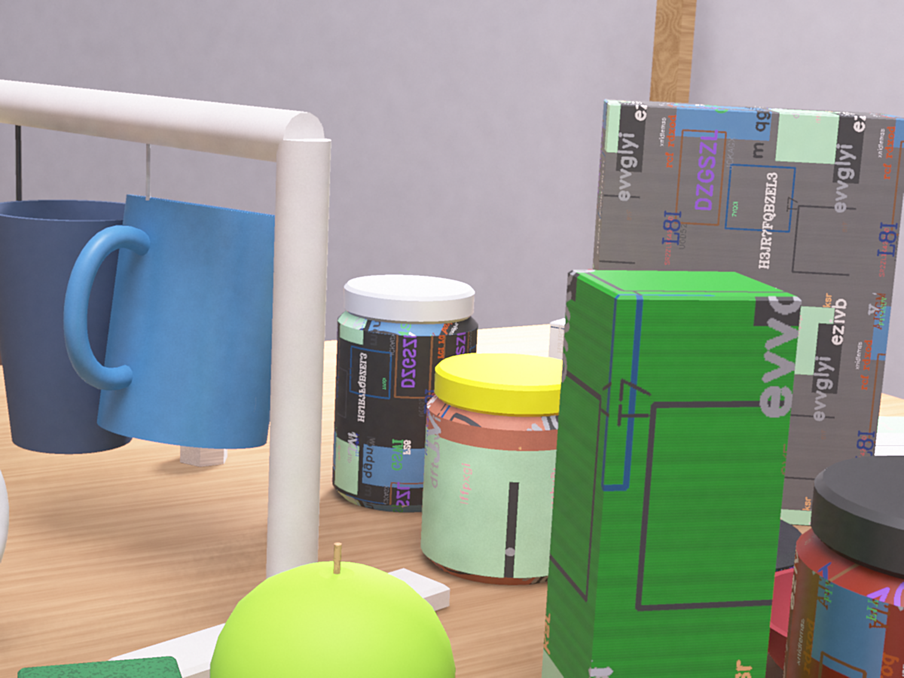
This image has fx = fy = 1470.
[request] Find the distance between the jar @ [392, 382] and the camera. (in metres) Leave out the unit.
[reply] 0.772
[request] I'd like the distance from the camera to the mug @ [181, 324]. (in metres) Leave out the unit.
[reply] 0.645
[request] How far off is the cup @ [37, 326] from whoever took this picture in metres? Leave out the unit.
[reply] 0.677
[request] Length of the straight line joining the jar @ [392, 382] and the surface at [707, 4] in metres? Leave out the unit.
[reply] 2.836
[request] Check which of the surface at [856, 588] and the surface at [194, 75] is farther from the camera.
[reply] surface at [194, 75]
[request] the depth at the surface at [707, 4] in metres? Leave out the unit.
[reply] 3.420
[request] Report the point-to-point distance between the surface at [194, 75] and the mug @ [181, 324]. (in metres) Leave out the unit.
[reply] 3.765
